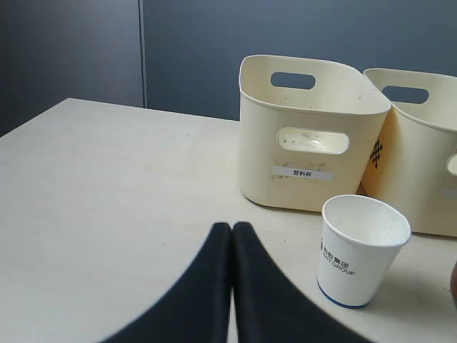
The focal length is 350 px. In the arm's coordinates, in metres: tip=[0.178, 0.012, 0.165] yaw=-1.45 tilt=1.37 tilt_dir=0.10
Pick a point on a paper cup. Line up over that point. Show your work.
Paper cup: pixel (360, 250)
Spot straight below the gripper: below the picture
Error right in the picture ≈ 0.129 m
Error up in the picture ≈ 0.134 m
Picture right, in the arm's axes = (cos(yaw), sin(yaw)) = (cos(-1.45), sin(-1.45)) = (0.121, -0.993)
Picture up, in the arm's axes = (-sin(yaw), cos(yaw)) = (0.993, 0.121)
Move = error right × picture right + error up × picture up = 0.129 × (0.121, -0.993) + 0.134 × (0.993, 0.121) = (0.149, -0.112) m
Target = tip + move = (0.178, 0.012) + (0.149, -0.112) = (0.327, -0.100) m
Distance to move = √(0.149² + (-0.112)²) = 0.186 m
Already lined up (within 0.02 m)? 0.186 ≥ 0.02, so no
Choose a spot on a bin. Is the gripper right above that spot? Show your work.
Bin: pixel (257, 150)
Spot straight below the gripper: below the picture
Error right in the picture ≈ 0.050 m
Error up in the picture ≈ 0.299 m
Picture right, in the arm's axes = (cos(yaw), sin(yaw)) = (cos(-1.45), sin(-1.45)) = (0.121, -0.993)
Picture up, in the arm's axes = (-sin(yaw), cos(yaw)) = (0.993, 0.121)
Move = error right × picture right + error up × picture up = 0.050 × (0.121, -0.993) + 0.299 × (0.993, 0.121) = (0.303, -0.013) m
Target = tip + move = (0.178, 0.012) + (0.303, -0.013) = (0.481, -0.001) m
Distance to move = √(0.303² + (-0.013)²) = 0.303 m
Lined up (within 0.02 m)? 0.303 ≥ 0.02, so no
